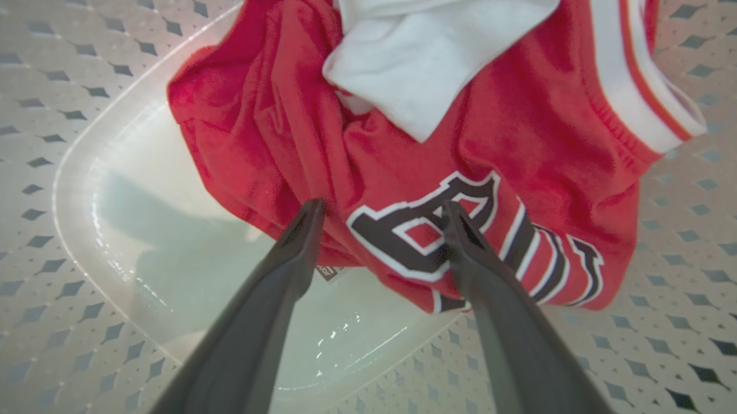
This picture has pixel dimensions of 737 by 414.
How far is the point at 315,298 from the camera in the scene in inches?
6.59

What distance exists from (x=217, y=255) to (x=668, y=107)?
19.5 cm

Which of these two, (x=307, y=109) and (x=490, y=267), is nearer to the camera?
(x=490, y=267)

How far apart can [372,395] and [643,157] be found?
6.71 inches

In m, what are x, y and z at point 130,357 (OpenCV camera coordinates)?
(-0.099, 0.063, 0.122)

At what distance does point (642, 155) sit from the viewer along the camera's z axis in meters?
0.10

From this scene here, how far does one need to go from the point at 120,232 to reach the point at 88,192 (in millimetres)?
21

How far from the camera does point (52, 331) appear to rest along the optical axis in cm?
10.1

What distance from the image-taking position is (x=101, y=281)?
0.12m

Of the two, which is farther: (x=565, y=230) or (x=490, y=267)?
(x=565, y=230)

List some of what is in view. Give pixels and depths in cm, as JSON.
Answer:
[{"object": "basket", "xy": [46, 117], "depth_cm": 9.1}, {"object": "clothing", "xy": [271, 124], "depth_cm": 11.1}]

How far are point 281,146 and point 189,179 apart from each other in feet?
0.19

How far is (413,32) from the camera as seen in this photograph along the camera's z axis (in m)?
0.09

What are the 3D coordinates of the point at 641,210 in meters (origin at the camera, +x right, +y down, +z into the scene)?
(0.137, 0.002, 0.143)

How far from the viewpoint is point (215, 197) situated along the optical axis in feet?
0.41

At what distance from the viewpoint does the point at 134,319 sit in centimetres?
13.1

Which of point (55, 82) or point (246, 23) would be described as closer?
point (55, 82)

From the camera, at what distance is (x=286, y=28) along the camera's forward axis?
0.10m
